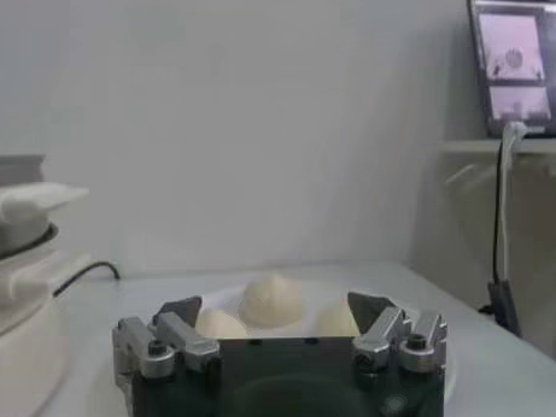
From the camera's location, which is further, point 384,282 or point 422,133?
point 422,133

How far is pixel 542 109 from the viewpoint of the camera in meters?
0.710

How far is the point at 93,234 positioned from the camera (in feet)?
2.176

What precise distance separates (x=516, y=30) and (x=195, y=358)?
2.732 ft

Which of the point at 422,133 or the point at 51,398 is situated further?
the point at 422,133

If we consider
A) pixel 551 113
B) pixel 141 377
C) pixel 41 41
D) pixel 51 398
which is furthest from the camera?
pixel 551 113

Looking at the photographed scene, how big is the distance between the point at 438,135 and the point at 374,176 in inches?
6.09

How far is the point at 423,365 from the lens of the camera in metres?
0.149

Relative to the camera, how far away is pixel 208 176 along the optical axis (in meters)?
0.693

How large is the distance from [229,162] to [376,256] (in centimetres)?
34.1

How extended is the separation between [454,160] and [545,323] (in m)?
0.443

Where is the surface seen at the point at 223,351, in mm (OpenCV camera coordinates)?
(-22, 58, 159)

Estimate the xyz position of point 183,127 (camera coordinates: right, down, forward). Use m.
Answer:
(-0.160, -0.138, 0.674)

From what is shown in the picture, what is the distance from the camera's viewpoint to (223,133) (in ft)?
2.264

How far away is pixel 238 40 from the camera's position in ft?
2.217

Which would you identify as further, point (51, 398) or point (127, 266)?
point (127, 266)

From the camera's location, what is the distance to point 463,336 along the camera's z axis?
1.511 ft

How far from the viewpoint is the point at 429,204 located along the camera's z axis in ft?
2.632

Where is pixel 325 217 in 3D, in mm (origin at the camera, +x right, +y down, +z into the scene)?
(88, 17, 752)

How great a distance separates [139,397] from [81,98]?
620mm

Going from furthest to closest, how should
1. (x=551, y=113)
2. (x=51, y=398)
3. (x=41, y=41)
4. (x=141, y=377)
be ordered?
(x=551, y=113) → (x=41, y=41) → (x=51, y=398) → (x=141, y=377)

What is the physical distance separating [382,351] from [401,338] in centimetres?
2.9

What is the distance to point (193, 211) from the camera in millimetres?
695
